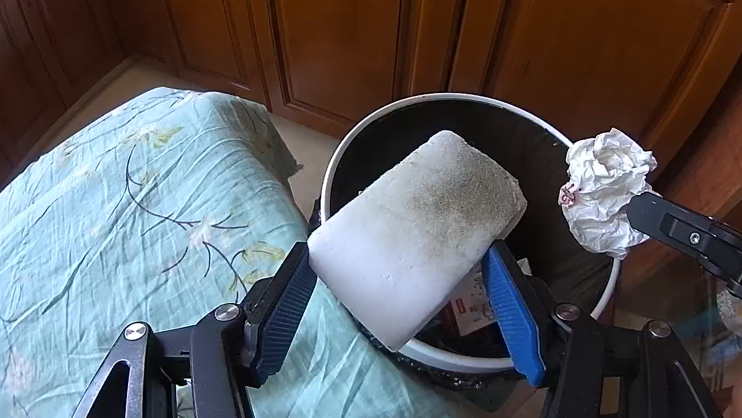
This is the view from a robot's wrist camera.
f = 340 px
**I'm curious how wide the white foam block is. No need to be exact.**
46 millimetres.

